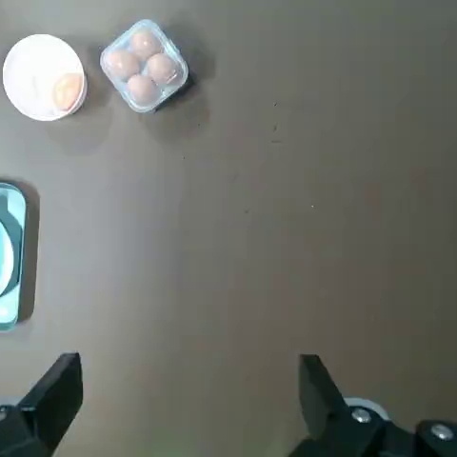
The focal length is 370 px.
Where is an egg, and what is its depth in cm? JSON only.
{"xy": [146, 45], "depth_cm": 50.2}
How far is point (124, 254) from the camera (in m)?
0.608
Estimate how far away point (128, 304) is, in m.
0.620
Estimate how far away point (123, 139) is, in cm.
58.1
